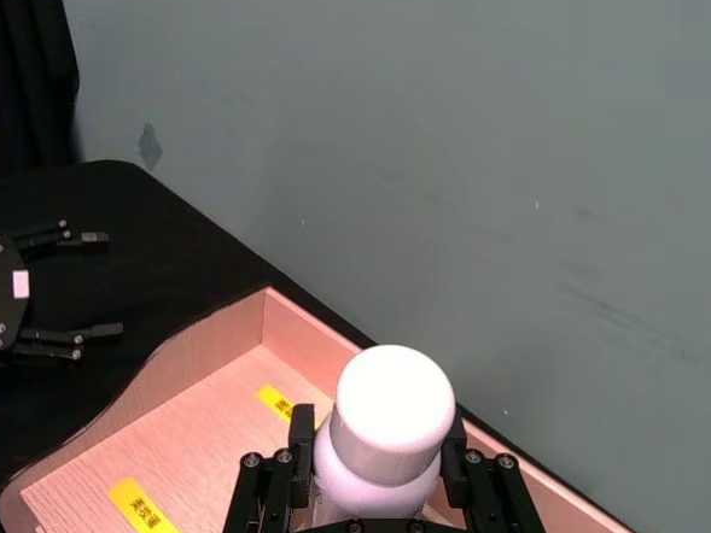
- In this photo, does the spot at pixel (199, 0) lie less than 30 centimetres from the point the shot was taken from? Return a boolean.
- false
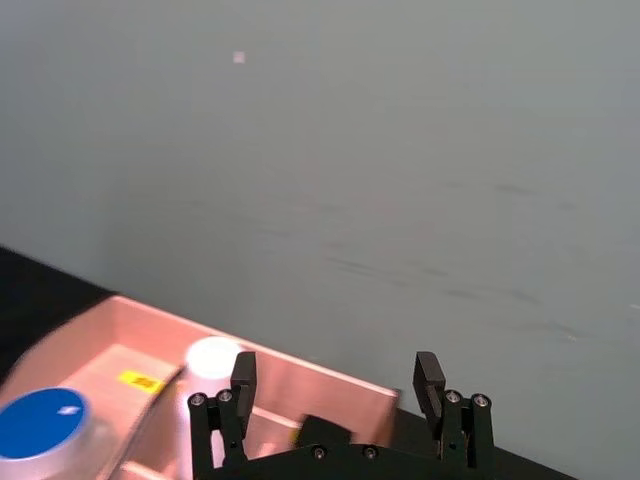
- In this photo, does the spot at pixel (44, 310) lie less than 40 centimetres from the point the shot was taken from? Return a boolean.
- false
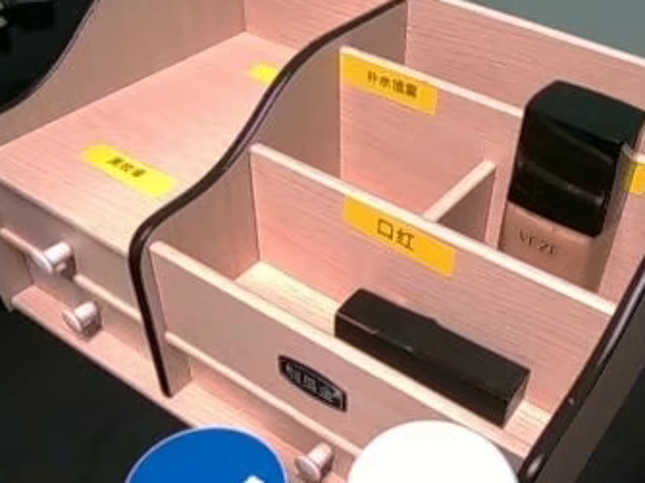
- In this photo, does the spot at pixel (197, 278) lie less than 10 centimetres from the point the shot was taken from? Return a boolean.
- false
